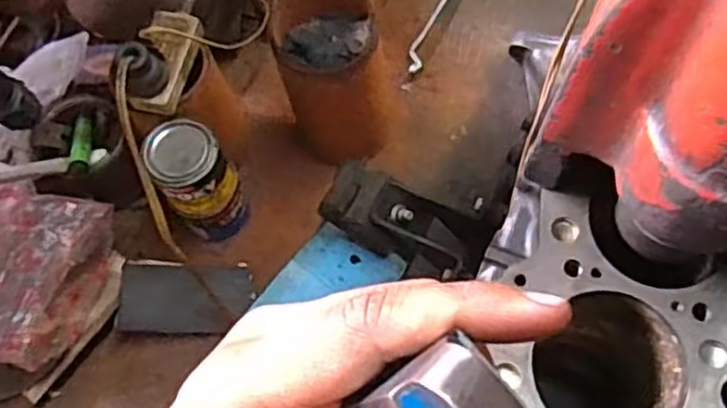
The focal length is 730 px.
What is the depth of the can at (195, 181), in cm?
74.3
